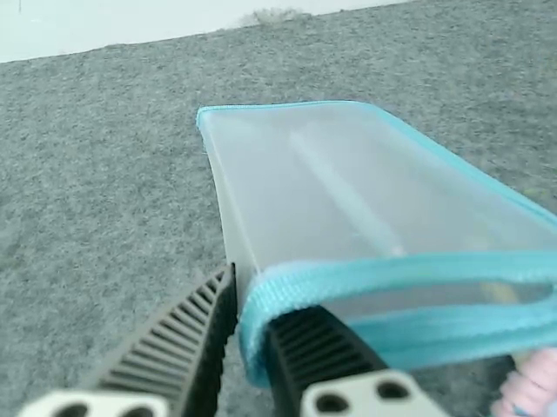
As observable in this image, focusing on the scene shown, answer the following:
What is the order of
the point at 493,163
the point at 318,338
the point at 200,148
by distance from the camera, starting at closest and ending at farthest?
the point at 318,338 < the point at 493,163 < the point at 200,148

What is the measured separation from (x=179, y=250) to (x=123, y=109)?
0.520 feet

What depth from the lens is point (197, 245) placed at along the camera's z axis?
0.231 meters

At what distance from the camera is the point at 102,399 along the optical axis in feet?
0.236

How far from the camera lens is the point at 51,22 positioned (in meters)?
0.368

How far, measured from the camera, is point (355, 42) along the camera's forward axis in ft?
1.191

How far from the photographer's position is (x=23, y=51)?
1.255ft

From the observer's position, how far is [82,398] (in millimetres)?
72

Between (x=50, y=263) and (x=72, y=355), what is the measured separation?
0.207ft

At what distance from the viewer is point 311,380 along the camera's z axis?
8.3 centimetres

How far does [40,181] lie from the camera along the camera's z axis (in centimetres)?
27.6

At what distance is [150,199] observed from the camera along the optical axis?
0.258 meters

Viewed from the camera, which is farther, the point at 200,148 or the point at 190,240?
the point at 200,148

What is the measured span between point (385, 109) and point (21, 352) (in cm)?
27.7

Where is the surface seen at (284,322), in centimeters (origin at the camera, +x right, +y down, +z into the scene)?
(0.2, 3.0, 10.3)

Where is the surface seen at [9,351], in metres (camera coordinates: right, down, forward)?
(-0.136, 0.072, 0.199)

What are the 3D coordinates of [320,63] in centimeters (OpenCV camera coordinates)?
(3.8, -12.8, 34.5)

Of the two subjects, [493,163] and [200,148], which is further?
[200,148]

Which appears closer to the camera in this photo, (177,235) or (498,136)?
(177,235)

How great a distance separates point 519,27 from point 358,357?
0.391 metres

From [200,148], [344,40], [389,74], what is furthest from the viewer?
[344,40]

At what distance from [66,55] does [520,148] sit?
0.404 meters

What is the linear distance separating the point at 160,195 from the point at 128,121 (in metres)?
0.091
